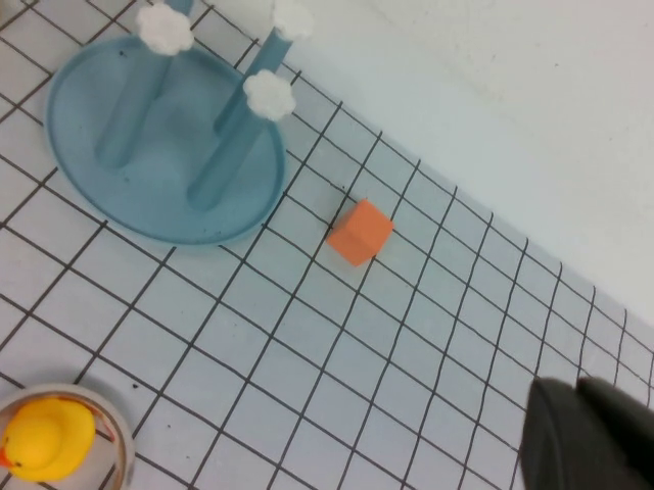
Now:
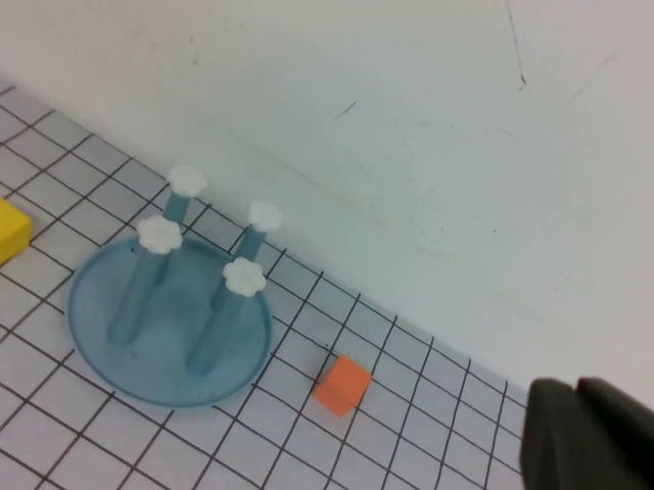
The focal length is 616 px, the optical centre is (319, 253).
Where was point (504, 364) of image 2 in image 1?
[529, 220]
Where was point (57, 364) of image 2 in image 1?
[38, 185]
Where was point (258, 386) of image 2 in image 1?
[268, 227]
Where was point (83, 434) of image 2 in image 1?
[71, 267]
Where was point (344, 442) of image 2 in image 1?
[359, 292]
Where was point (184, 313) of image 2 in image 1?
[185, 137]
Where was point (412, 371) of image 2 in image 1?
[432, 221]
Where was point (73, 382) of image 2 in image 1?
[57, 206]
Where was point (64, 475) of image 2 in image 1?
[51, 311]
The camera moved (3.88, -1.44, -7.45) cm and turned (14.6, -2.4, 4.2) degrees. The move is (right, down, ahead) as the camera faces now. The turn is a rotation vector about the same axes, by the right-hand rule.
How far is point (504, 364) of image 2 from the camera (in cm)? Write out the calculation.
Same point in image 1: (529, 220)
Lens distortion: small
Without the rotation = (529, 220) rotated by (-14.6, 2.4, -4.2) degrees = (565, 362)
Disparity in x = 565 - 504 = 61 px
Pixels from centre = 565 - 319 = 246 px
Depth = (focal length * move right - pixels from centre * move ahead) / disparity = (616 * 3.88 - 246 * (-7.45)) / 61 = (2390.08 - (-1832.7)) / 61 = 4222.78 / 61 = 69.2 cm
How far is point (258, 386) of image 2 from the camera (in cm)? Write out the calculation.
Same point in image 1: (268, 227)
Lens distortion: small
Without the rotation = (268, 227) rotated by (-14.6, 2.4, -4.2) degrees = (297, 389)
Disparity in x = 297 - 258 = 39 px
Pixels from centre = 297 - 319 = -22 px
Depth = (focal length * move right - pixels from centre * move ahead) / disparity = (616 * 3.88 - (-22) * (-7.45)) / 39 = (2390.08 - 163.9) / 39 = 2226.18 / 39 = 57.1 cm
